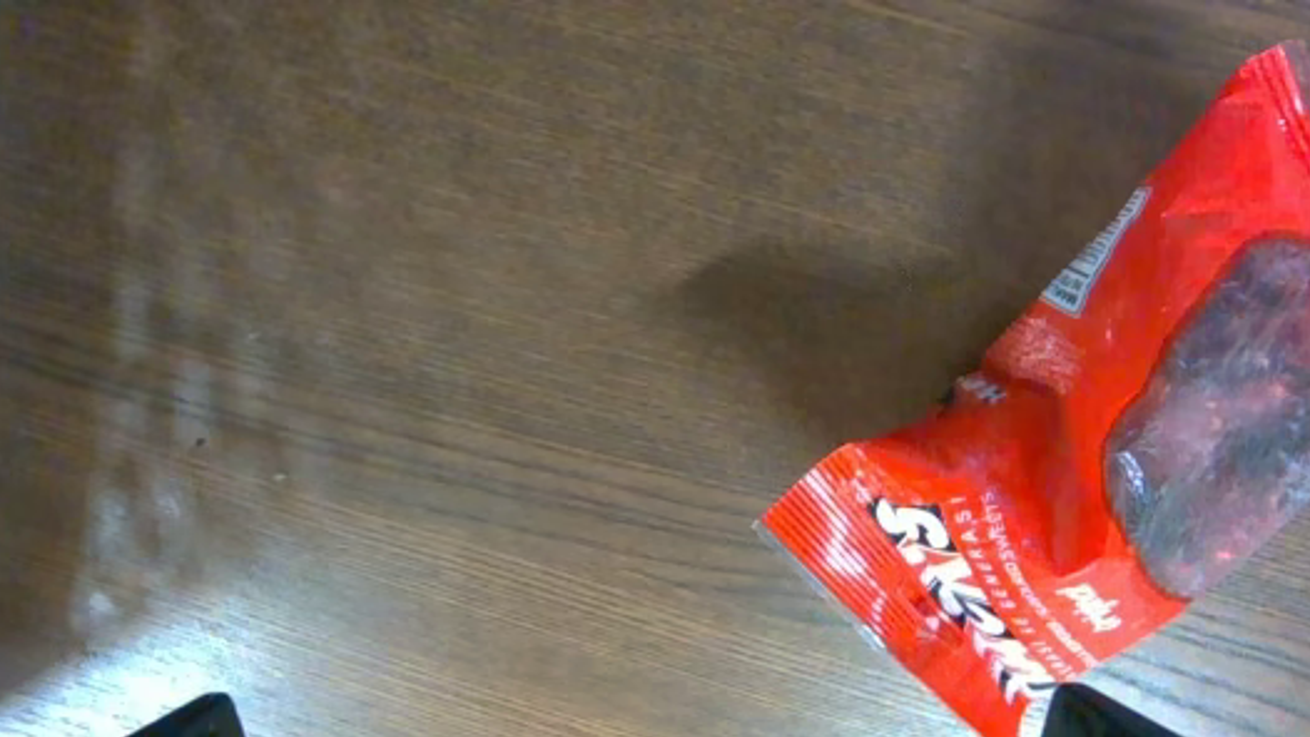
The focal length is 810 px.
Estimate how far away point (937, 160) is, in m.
0.22
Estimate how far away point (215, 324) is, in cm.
25.2
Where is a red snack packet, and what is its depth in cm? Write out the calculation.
Pixel: (1014, 531)
Edge pixels: (1042, 297), (1271, 533)
Span in the image = sqrt((1271 - 1042)^2 + (533 - 297)^2) = 329 px
Real span ≈ 7.3 cm
Depth = focal length * real span / span in the image = 810 * 7.3 / 329 = 18.0 cm
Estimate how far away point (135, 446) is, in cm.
26.4
